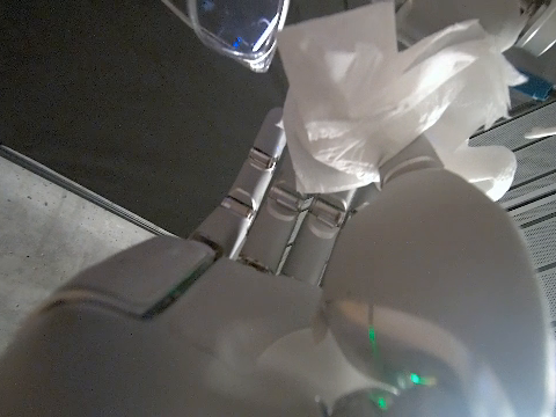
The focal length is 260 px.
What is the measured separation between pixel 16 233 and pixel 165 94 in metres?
0.413

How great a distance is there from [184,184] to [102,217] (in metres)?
0.248

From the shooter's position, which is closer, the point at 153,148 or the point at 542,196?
the point at 153,148

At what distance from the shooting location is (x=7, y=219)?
61.6 cm

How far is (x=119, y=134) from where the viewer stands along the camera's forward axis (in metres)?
0.627

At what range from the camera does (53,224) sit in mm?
689

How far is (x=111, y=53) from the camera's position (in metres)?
0.503

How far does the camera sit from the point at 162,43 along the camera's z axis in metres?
0.493

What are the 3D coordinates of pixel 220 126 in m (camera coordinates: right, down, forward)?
(-0.127, -0.174, 0.630)

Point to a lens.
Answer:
(238, 27)

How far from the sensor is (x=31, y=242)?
2.097 feet

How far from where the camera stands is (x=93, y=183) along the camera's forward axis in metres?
0.729

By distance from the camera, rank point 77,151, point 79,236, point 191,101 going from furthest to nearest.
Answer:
point 79,236, point 77,151, point 191,101

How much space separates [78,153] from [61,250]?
218mm

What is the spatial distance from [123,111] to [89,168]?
0.193 metres

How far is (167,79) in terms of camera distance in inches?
21.29

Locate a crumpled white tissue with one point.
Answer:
(385,99)

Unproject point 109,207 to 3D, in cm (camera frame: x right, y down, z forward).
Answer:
(-46.4, 0.0, 79.9)

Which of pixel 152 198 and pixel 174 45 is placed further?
pixel 152 198
